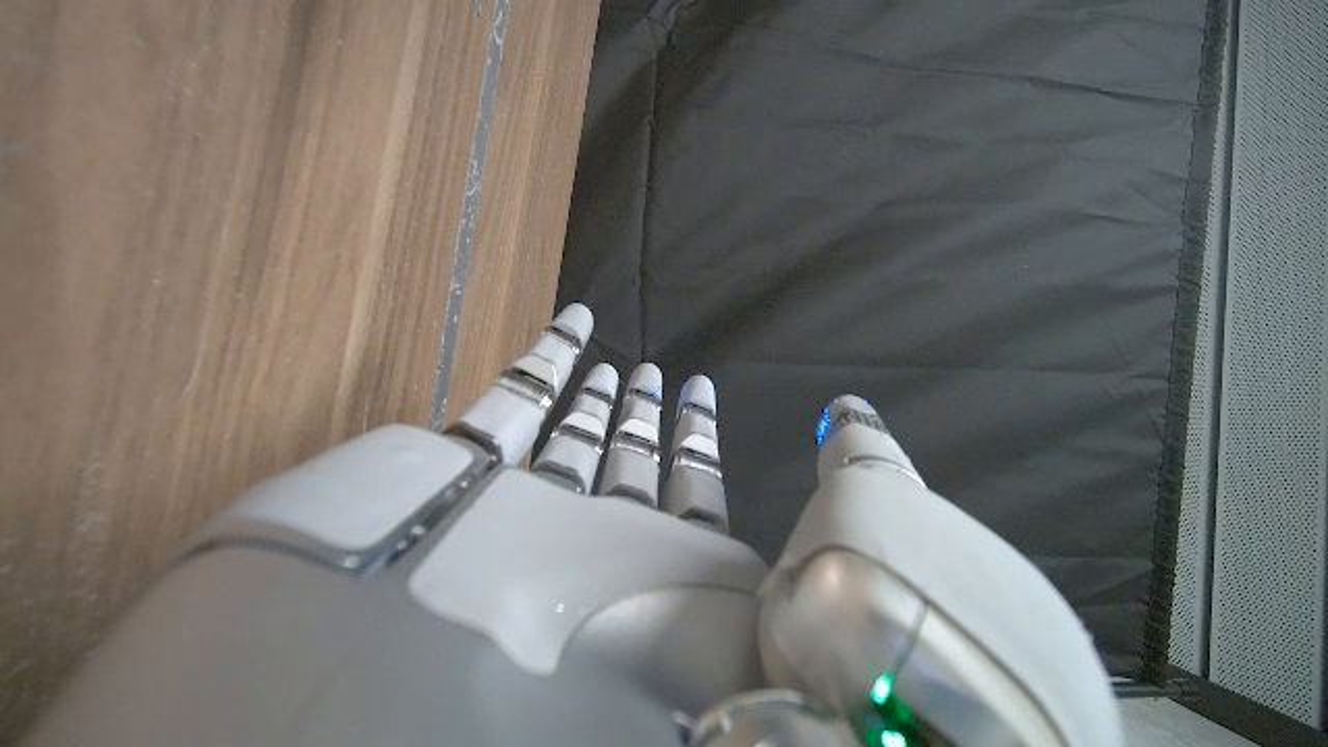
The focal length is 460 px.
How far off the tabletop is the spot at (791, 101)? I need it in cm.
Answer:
24.8
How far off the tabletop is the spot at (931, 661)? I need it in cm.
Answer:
15.2
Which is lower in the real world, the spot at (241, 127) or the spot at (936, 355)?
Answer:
spot at (241, 127)
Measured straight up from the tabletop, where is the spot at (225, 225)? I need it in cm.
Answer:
0.0
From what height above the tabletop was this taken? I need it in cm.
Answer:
11.8
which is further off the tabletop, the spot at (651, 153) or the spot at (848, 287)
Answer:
spot at (848, 287)
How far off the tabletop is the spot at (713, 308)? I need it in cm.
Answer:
18.6
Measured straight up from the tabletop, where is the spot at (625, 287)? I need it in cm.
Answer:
7.5
